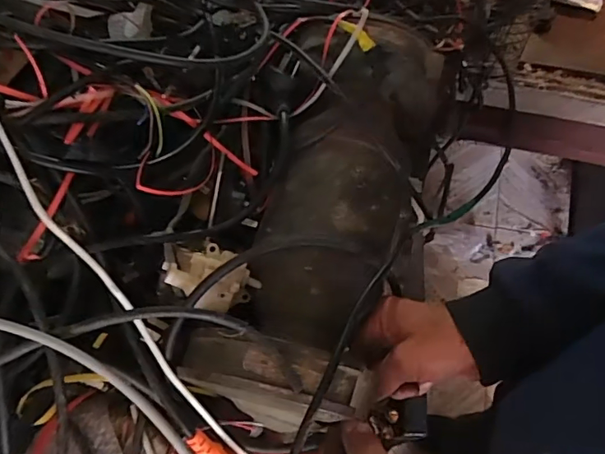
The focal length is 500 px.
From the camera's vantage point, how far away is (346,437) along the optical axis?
1.201ft

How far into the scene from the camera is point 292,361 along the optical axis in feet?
1.122

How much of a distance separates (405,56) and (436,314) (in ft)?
0.785

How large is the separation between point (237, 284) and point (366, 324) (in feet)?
0.355

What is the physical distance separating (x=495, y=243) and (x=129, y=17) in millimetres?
1289

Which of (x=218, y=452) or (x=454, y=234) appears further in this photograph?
(x=454, y=234)

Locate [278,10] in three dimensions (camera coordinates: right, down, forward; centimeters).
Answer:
(-2.4, -22.0, 52.3)

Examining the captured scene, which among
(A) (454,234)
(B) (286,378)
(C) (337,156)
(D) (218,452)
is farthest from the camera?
(A) (454,234)

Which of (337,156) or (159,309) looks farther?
(337,156)

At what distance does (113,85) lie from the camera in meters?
0.407

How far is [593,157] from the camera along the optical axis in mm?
919

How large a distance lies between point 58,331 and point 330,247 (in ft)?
0.647

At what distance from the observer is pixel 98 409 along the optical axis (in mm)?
395

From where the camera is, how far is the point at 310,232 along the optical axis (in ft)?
1.331

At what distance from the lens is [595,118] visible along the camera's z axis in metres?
0.771

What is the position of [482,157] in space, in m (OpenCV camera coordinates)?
(0.587, -0.224, 1.622)

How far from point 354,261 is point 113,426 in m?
0.223

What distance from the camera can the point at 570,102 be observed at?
0.758 metres

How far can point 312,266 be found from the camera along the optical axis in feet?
1.300

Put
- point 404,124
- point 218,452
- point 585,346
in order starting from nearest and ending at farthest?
point 585,346 < point 218,452 < point 404,124

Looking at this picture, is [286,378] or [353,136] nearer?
[286,378]

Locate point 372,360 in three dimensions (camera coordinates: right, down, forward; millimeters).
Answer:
(57, 108, 401)

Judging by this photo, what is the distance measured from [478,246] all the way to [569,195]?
0.390 meters
